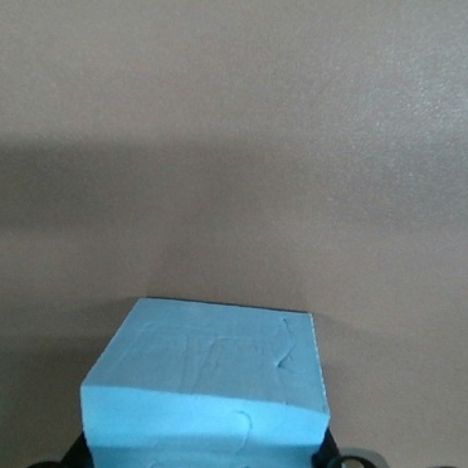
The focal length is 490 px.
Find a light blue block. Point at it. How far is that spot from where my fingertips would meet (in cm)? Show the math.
Where the fingertips would meet: pixel (210, 420), depth ≈ 16.4 cm
Light blue block: pixel (206, 408), depth ≈ 11.5 cm
Ahead = object depth - fingertip depth = 11.5 - 16.4 = -4.9 cm
Right of the fingertips ≈ 0.2 cm
Down from the fingertips ≈ -2.1 cm
Total distance = sqrt(ahead^2 + right^2 + down^2) = sqrt((-4.9)^2 + 0.2^2 + (-2.1)^2) = 5.3 cm
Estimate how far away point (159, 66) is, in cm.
15.8
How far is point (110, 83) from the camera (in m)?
0.16
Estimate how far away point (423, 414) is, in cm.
17.9
